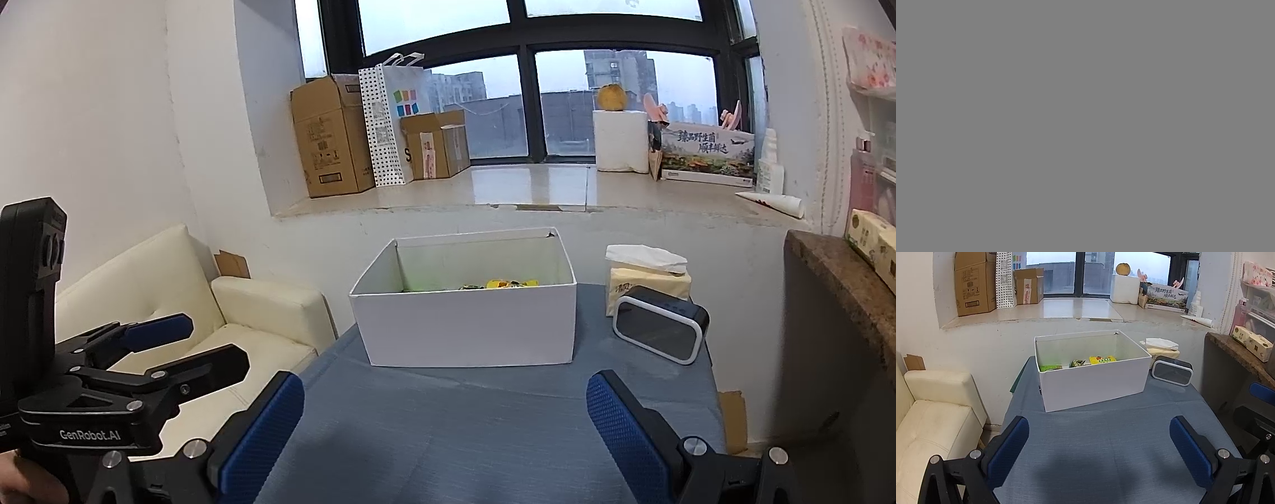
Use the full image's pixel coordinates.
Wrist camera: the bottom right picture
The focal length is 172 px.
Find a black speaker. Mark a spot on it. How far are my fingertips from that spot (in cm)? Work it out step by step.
Where the fingertips would meet: at (1100, 411), depth ≈ 13.1 cm
Black speaker: at (1172, 372), depth ≈ 52.4 cm
Ahead = object depth - fingertip depth = 52.4 - 13.1 = 39.3 cm
Right of the fingertips ≈ 23.4 cm
Down from the fingertips ≈ -2.0 cm
Distance = √(ahead² + right² + down²) = √(39.3² + 23.4² + (-2.0)²) = 45.8 cm
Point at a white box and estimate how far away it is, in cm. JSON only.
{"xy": [1092, 381], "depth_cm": 39.5}
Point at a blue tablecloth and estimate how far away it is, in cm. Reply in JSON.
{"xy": [1103, 453], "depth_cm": 31.5}
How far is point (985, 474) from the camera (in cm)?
5.5
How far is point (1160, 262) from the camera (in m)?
1.064
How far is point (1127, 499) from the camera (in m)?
0.231
